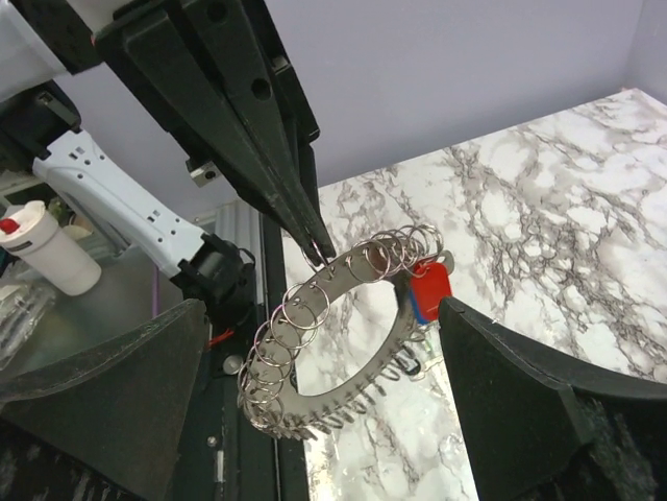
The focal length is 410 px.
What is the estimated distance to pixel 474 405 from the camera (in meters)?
0.110

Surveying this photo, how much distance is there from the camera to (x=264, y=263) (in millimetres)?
701

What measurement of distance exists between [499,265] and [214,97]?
1.617 feet

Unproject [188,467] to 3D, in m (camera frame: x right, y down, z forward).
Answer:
(-0.179, 0.259, 0.490)

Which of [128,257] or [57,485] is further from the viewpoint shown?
[128,257]

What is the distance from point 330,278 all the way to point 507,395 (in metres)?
0.117

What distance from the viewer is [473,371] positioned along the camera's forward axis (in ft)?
0.360

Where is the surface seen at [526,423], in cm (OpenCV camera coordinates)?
(3.7, 3.3, 7.9)

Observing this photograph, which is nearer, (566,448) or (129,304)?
(566,448)

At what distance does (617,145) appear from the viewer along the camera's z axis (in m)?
0.666

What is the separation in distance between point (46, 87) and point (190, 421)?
16.75 inches

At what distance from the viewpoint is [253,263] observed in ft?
2.196

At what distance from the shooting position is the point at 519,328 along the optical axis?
50.1cm

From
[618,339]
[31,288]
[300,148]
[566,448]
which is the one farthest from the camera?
[31,288]

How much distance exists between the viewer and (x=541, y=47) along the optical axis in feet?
2.343

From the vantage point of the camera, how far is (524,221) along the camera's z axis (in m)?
0.610

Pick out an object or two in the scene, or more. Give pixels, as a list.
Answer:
- red tag (430, 290)
- keyring (344, 344)

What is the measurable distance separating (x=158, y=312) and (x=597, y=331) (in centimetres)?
63.3
